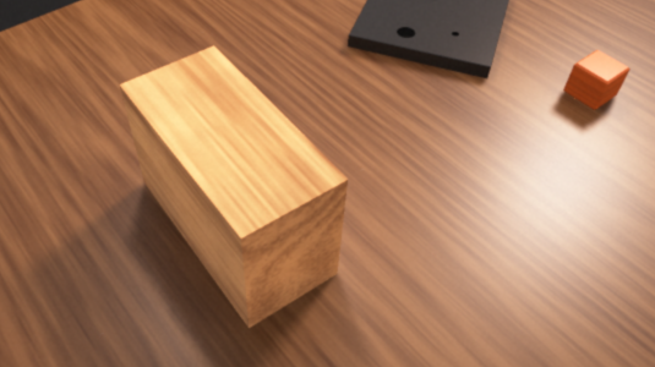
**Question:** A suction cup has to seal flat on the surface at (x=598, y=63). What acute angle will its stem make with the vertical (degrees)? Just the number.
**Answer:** 0

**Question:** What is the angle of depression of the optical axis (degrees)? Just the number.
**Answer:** 50

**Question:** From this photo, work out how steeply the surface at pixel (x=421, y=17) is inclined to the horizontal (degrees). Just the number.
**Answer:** 0

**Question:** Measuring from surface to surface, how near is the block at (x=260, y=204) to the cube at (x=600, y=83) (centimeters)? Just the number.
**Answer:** 23.2

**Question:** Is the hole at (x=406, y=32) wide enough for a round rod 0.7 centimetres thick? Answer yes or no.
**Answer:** yes

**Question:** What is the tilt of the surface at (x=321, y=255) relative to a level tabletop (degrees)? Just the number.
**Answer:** 90

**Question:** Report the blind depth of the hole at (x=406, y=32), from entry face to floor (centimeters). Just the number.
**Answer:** 0.8

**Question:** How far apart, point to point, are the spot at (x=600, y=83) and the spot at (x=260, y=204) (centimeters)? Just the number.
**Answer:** 28.3

